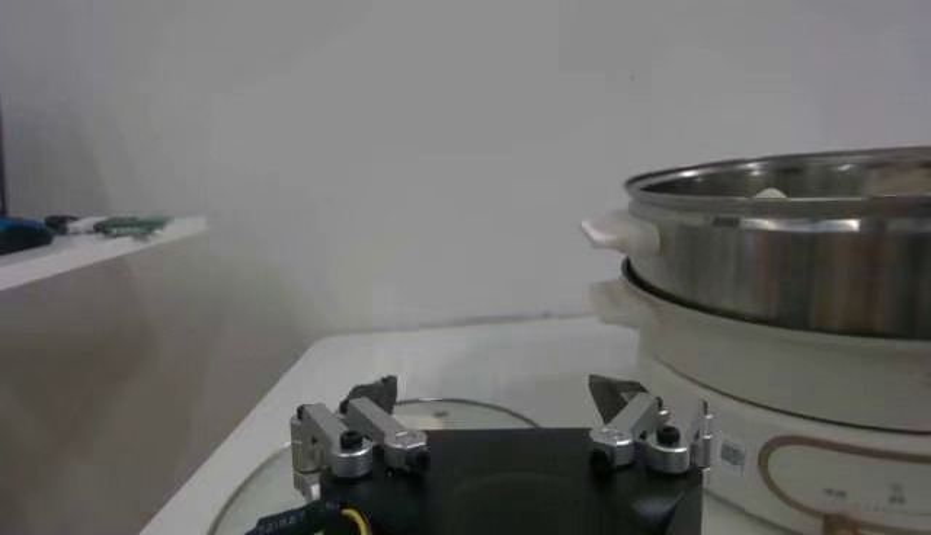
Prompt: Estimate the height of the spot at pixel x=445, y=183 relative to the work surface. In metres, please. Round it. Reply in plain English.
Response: Its height is 0.21 m.

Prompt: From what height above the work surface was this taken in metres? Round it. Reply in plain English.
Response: It's 0.27 m up.

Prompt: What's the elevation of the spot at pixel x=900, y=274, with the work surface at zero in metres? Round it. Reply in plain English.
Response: It's 0.18 m up.

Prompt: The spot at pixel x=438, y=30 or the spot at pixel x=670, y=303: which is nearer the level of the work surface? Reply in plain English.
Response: It's the spot at pixel x=670, y=303.

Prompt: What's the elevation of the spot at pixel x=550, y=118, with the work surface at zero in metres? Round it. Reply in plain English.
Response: It's 0.29 m up.

